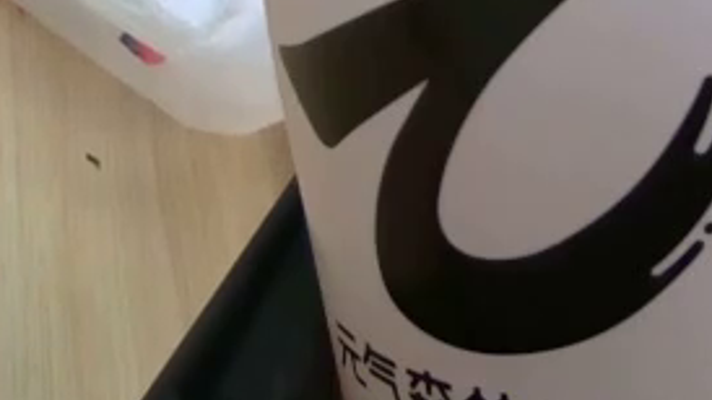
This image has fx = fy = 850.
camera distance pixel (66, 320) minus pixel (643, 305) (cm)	18.2
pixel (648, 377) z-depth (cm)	6.8
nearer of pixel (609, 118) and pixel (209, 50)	pixel (609, 118)
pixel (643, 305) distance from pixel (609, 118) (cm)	1.6
